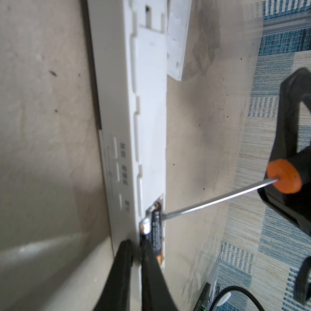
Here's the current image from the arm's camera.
The up/down move of the end effector in its own frame that lines it up with the battery at (157,236) is 0.3cm up.
The TCP must translate sideways to align with the battery at (157,236), by 1.3cm right.
In the eye-in-hand camera, the up/down gap between the gripper's aim and the screwdriver at (284,179) is 2.6cm up.
The forward offset of the screwdriver at (284,179) from the gripper's fingertips along the tool axis is 2.4cm.
For the fingers to line up with the screwdriver at (284,179), the hand should shift 9.1cm right.
